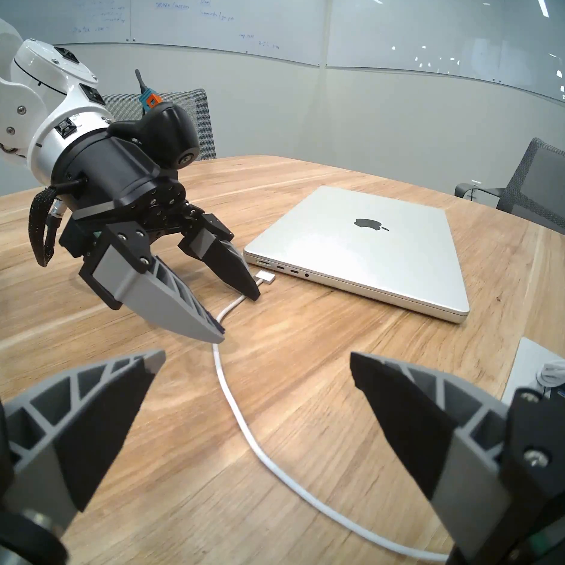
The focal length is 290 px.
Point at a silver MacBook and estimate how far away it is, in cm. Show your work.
Position in the image: (383, 249)
Edge pixels: (281, 218), (460, 269)
Apparent size = sqrt((460 - 281)**2 + (269 - 218)**2) = 186 px
Real size ~ 21.8 cm
Distance from the camera = focal length * real size / apparent size = 290 * 21.8 / 186 = 34.0 cm
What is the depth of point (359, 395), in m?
0.179
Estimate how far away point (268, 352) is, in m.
0.208
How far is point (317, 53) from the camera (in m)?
2.325
